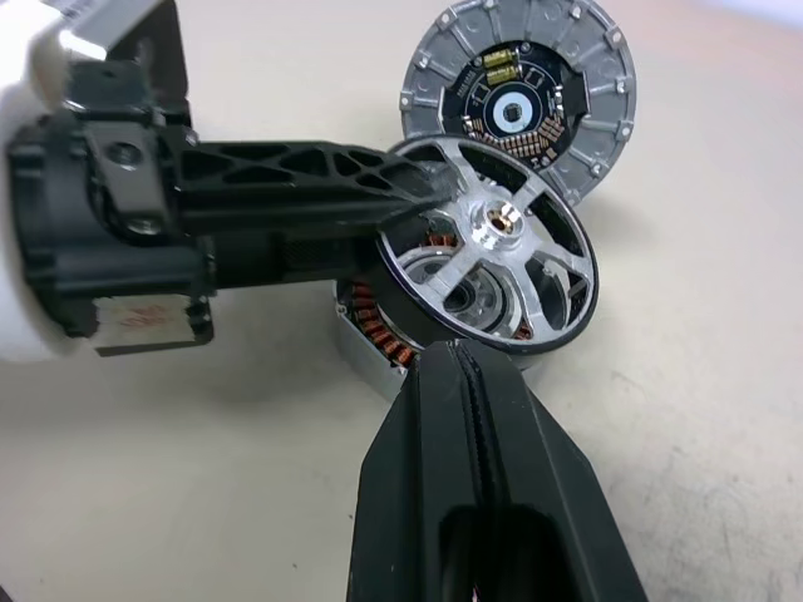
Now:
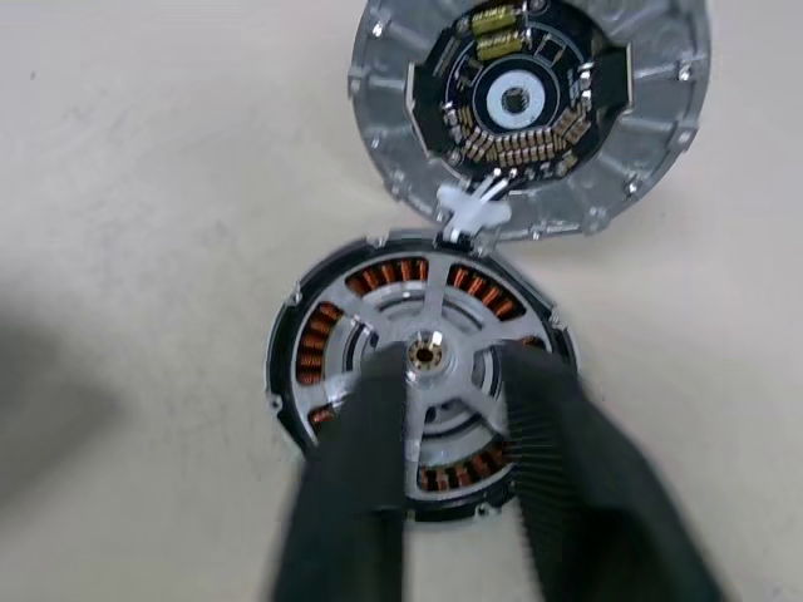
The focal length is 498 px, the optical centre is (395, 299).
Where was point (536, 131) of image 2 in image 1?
[527, 134]
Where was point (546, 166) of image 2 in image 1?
[535, 159]
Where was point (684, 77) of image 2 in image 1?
[621, 90]
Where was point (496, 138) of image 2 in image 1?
[499, 140]
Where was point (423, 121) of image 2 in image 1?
[449, 128]
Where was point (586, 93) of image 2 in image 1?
[559, 106]
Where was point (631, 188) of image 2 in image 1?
[595, 171]
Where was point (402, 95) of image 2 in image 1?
[435, 109]
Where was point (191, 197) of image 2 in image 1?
hidden
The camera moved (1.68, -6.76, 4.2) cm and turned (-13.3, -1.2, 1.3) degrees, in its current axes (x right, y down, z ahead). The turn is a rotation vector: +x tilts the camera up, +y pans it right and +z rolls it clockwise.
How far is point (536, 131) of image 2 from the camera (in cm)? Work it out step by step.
Match in image 1: (527, 134)
Lens distortion: small
Without the rotation = (527, 134) rotated by (13.3, 1.2, -1.3) degrees = (549, -13)
Parallax in y = -13 − 131 = -144 px
Pixels from centre = -13 − 299 = -312 px
Depth = (focal length × move down − pixels from centre × move ahead) / parallax = (498 × (-6.76) − (-312) × 4.2) / (-144) = (-3366.48 − (-1310.4)) / (-144) = -2056.08 / (-144) = 14.3 cm
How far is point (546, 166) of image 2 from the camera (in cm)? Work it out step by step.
Match in image 1: (535, 159)
Lens distortion: small
Without the rotation = (535, 159) rotated by (13.3, 1.2, -1.3) degrees = (556, 18)
Parallax in y = 18 − 166 = -148 px
Pixels from centre = 18 − 299 = -281 px
Depth = (focal length × move down − pixels from centre × move ahead) / parallax = (498 × (-6.76) − (-281) × 4.2) / (-148) = (-3366.48 − (-1180.2)) / (-148) = -2186.28 / (-148) = 14.8 cm
